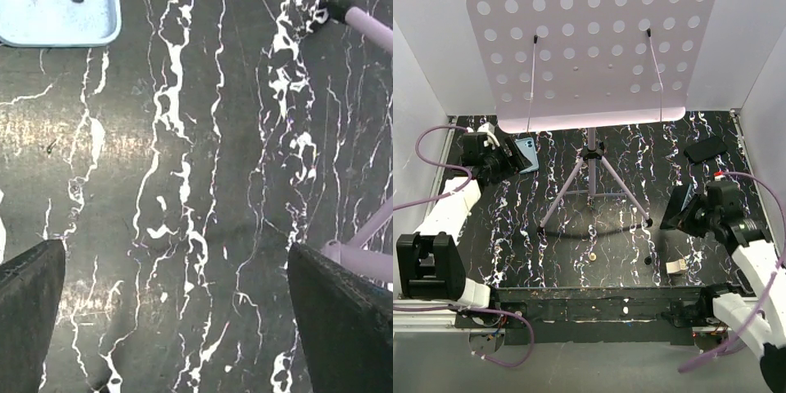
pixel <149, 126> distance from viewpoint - 302 mm.
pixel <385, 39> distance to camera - 325 mm.
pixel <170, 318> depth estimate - 325 mm.
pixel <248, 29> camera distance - 338 mm.
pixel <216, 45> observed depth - 324 mm.
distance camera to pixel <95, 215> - 287 mm.
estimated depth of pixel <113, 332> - 302 mm.
